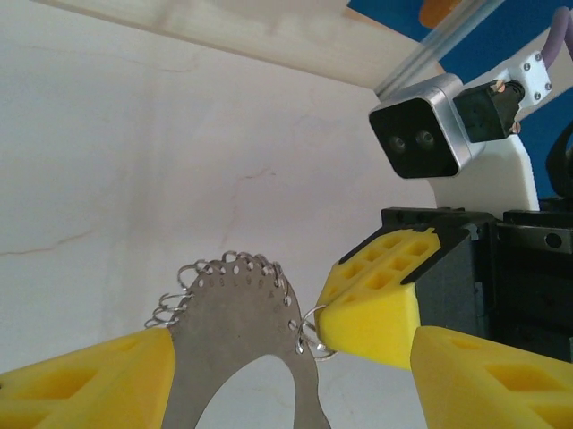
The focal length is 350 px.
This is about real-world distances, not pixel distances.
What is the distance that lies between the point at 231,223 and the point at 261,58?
0.356m

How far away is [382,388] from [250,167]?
29.7 cm

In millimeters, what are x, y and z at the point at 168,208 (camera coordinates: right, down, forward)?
(-116, -5, 345)

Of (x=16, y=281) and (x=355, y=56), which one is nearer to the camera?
(x=16, y=281)

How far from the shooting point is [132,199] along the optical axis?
32.7 centimetres

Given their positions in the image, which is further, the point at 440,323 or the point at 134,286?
the point at 134,286

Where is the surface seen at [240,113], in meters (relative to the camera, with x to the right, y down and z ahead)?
(-0.064, -0.137, 0.480)

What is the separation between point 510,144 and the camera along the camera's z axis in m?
0.151

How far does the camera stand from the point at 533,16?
2.053ft

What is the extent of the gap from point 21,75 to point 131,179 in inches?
5.44

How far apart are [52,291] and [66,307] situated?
0.050 ft

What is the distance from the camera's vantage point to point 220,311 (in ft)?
0.474

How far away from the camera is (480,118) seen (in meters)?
0.145

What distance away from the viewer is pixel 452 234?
14.5cm

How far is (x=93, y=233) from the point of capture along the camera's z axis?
0.292 metres

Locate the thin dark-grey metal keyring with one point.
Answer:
[228, 322]

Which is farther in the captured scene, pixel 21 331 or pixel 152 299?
pixel 152 299

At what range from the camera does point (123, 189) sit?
0.327 meters
